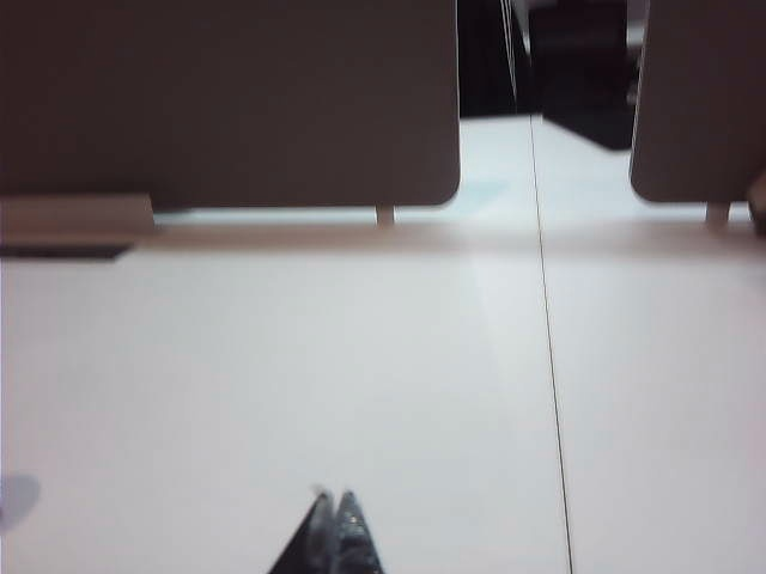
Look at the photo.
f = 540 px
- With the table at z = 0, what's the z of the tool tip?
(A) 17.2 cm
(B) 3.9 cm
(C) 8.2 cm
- A
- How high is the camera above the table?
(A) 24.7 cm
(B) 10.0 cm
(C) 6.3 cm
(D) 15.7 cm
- A
